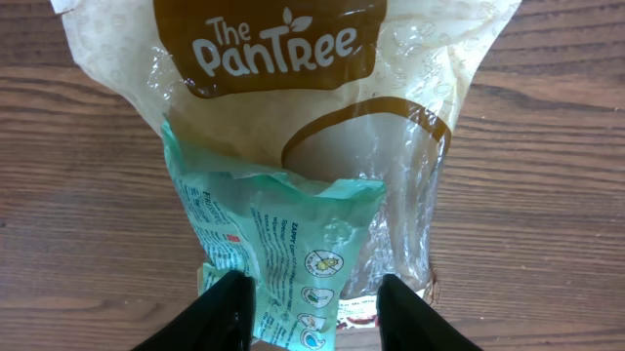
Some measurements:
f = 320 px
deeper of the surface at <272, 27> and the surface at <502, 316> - the surface at <502, 316>
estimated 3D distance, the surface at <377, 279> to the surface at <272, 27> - 0.112 m
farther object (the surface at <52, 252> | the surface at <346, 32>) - the surface at <52, 252>
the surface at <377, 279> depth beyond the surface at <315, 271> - 0.039 m
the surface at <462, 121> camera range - 0.150 m
